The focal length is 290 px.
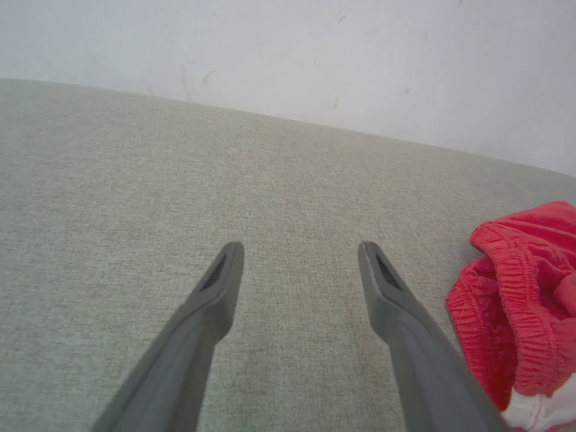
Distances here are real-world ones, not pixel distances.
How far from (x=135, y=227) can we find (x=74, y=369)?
3.41 inches

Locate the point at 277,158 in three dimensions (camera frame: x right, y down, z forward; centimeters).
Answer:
(-1.0, -5.6, 29.2)

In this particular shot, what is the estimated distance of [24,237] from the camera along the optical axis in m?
0.174

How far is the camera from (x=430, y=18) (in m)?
0.462

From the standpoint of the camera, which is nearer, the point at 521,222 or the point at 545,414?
the point at 545,414

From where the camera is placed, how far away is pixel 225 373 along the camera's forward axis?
0.139 meters

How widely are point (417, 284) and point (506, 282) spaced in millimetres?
55

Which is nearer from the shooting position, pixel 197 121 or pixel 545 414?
pixel 545 414

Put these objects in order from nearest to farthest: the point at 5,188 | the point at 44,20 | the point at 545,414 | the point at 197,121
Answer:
the point at 545,414, the point at 5,188, the point at 197,121, the point at 44,20

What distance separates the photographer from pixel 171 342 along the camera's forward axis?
0.226 ft

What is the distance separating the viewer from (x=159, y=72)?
0.506 meters

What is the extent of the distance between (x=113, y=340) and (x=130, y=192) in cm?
11.0

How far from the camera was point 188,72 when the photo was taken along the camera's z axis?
0.508m

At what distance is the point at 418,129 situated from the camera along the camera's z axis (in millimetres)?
585

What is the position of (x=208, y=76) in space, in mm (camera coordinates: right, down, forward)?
(-133, -235, 514)

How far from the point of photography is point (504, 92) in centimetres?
53.7

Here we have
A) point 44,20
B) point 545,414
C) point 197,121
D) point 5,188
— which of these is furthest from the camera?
point 44,20

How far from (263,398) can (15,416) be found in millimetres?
100

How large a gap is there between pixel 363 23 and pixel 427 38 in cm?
11.5

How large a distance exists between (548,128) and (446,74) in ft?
0.957

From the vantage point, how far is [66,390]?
0.409 ft

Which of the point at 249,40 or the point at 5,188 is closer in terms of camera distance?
the point at 5,188

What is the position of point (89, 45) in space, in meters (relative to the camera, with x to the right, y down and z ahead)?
(-0.307, -0.264, 0.476)
